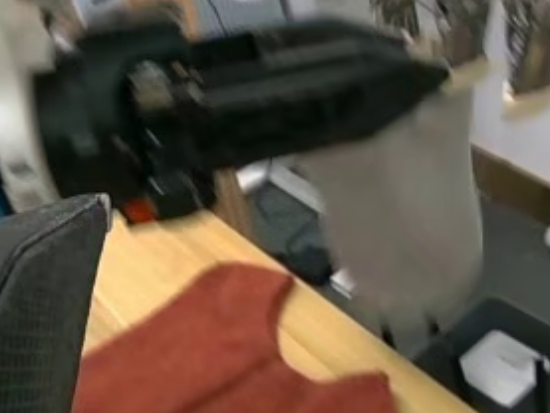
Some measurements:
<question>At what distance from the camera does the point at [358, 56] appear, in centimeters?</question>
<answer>21.9 cm</answer>
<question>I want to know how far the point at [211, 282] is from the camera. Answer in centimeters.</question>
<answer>51.2 cm</answer>
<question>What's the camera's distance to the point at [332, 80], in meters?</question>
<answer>0.214 m</answer>
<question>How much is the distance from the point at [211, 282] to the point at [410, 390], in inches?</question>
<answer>6.2 in</answer>
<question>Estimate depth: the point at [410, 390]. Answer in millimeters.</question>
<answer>412 mm</answer>
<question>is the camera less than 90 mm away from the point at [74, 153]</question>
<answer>no</answer>
